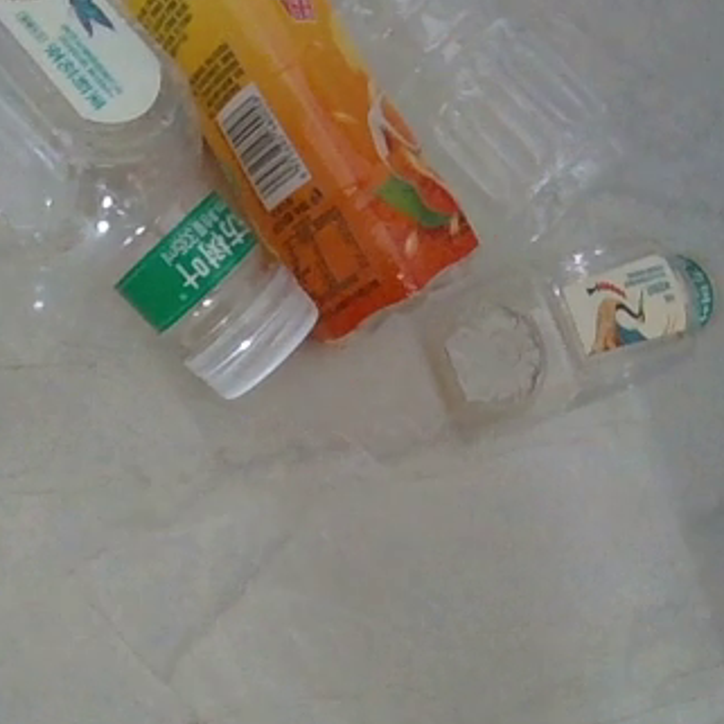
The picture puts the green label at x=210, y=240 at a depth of 0.240 m.
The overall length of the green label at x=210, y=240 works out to 0.038 m.
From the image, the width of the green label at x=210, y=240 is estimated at 0.018 m.
